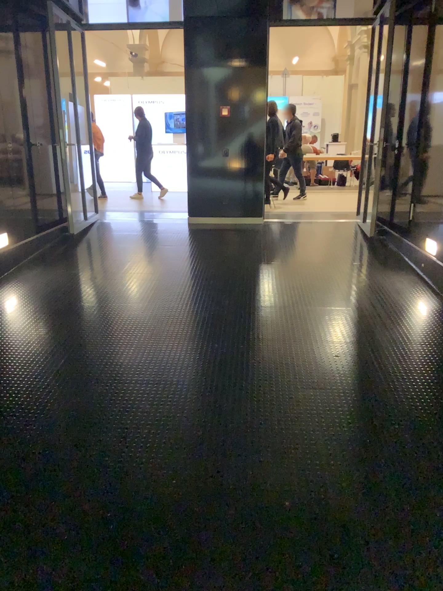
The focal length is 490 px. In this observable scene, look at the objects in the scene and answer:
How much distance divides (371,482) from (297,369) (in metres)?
0.99

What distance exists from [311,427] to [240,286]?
2058mm

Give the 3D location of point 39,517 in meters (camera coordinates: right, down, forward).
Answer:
(-0.72, 0.88, 1.93)

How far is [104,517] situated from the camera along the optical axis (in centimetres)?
193

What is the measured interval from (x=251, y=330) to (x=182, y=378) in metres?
0.80

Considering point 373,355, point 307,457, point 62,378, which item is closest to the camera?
point 307,457

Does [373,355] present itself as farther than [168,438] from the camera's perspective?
Yes

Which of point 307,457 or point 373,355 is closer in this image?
point 307,457

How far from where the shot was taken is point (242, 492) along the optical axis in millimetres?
2061

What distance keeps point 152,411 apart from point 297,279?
232cm

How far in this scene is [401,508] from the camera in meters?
1.96

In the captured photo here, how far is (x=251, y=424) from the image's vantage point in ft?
8.20

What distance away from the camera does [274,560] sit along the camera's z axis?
5.72 ft

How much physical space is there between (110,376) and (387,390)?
1.62 m

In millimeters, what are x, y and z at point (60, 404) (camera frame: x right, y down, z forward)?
(-884, 599, 2672)

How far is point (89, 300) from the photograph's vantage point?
4129mm

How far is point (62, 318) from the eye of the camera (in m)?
3.76

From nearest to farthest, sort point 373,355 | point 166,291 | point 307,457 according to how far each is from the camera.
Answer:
point 307,457, point 373,355, point 166,291

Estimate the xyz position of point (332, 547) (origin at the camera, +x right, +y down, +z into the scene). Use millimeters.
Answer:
(401, 924, 1793)

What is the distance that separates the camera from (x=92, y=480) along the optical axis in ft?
6.98

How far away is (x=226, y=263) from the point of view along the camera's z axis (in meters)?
4.98

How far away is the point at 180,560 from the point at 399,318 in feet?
8.44
